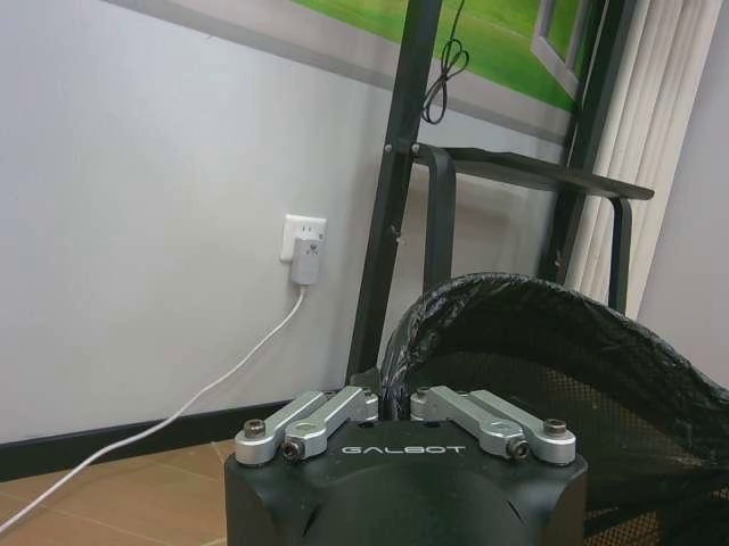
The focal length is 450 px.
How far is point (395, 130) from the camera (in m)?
0.743
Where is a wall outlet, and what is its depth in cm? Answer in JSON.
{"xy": [297, 226], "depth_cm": 81.3}
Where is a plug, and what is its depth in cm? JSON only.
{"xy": [308, 249], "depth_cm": 80.3}
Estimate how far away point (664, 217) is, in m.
1.308
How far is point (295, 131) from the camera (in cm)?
77.1
